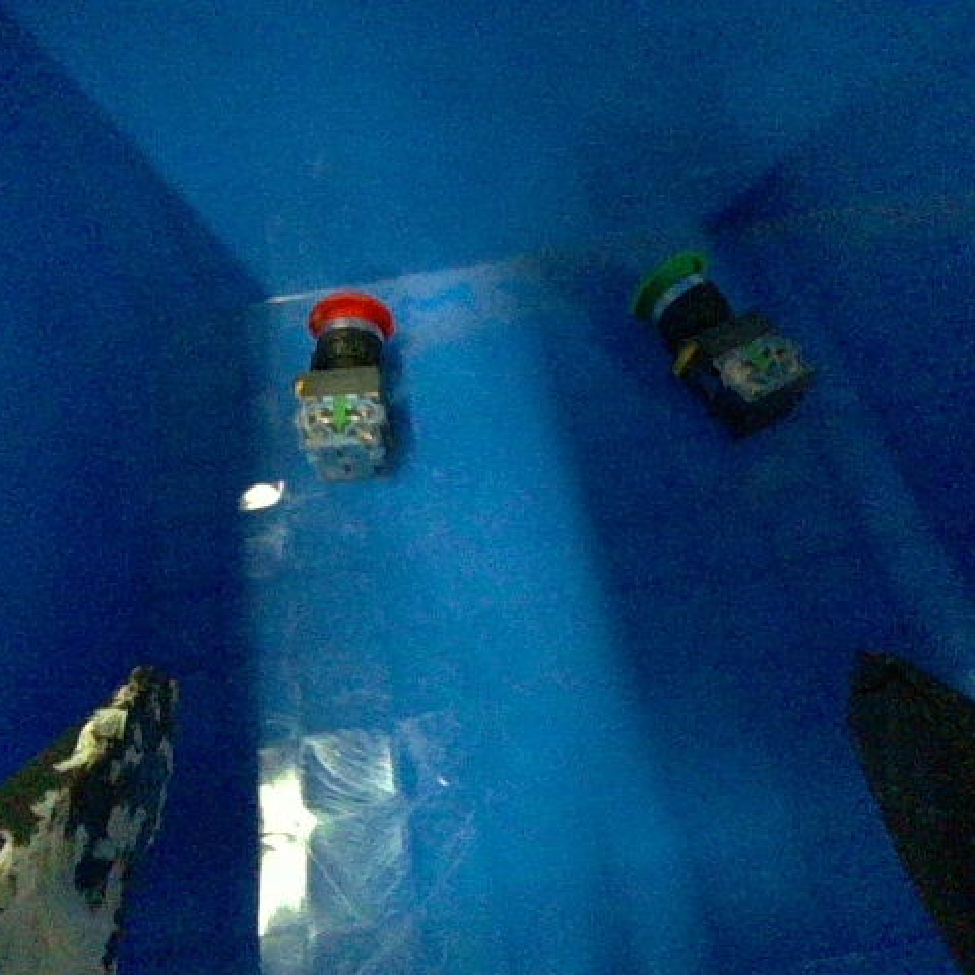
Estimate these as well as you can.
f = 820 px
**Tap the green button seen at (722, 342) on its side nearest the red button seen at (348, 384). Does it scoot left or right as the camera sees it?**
right

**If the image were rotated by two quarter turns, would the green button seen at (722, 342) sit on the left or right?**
left

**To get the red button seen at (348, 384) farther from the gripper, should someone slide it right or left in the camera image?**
left

